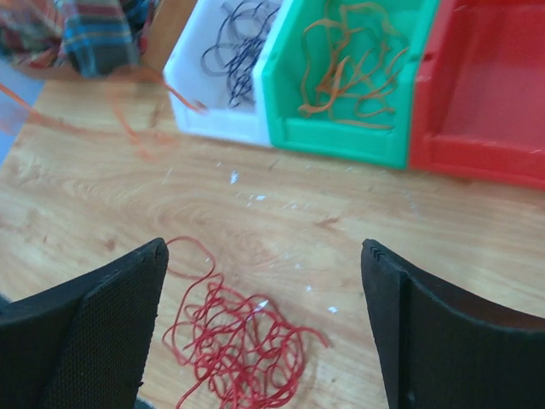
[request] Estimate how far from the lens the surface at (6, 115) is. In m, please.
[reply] Around 0.638 m.
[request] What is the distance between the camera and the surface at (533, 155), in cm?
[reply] I'd say 21.8 cm.
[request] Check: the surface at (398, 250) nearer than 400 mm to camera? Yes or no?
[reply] yes
